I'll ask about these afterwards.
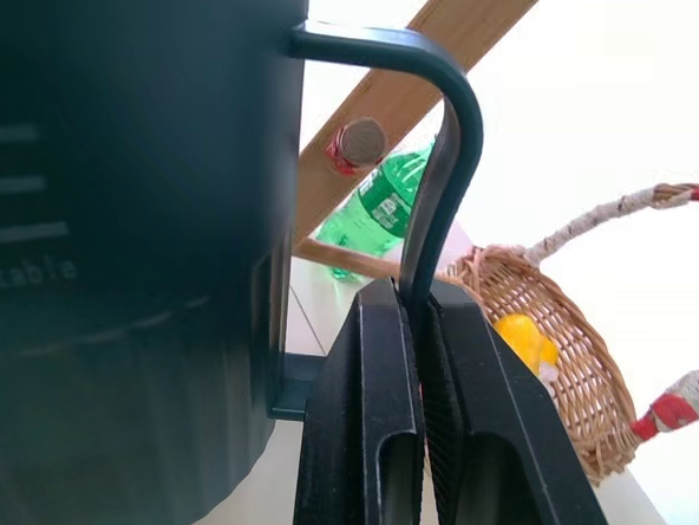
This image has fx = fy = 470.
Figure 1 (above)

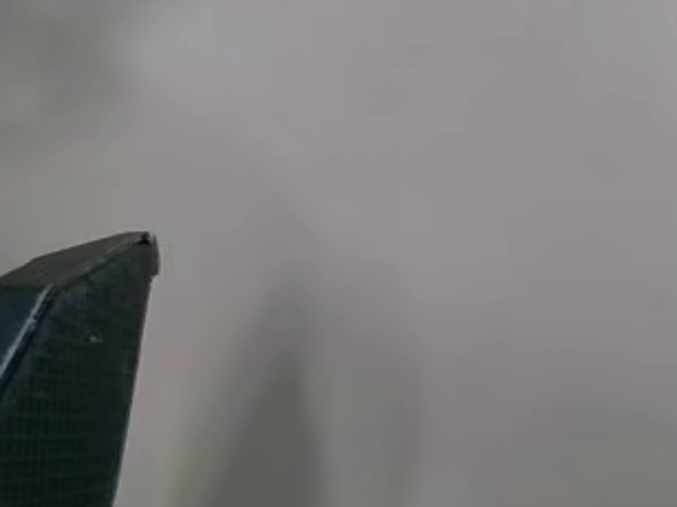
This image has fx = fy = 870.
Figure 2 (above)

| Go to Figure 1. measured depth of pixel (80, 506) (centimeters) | 9 |
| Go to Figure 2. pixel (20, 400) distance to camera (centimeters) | 7 |
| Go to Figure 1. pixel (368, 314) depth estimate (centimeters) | 8 |
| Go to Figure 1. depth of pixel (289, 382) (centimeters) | 11 |
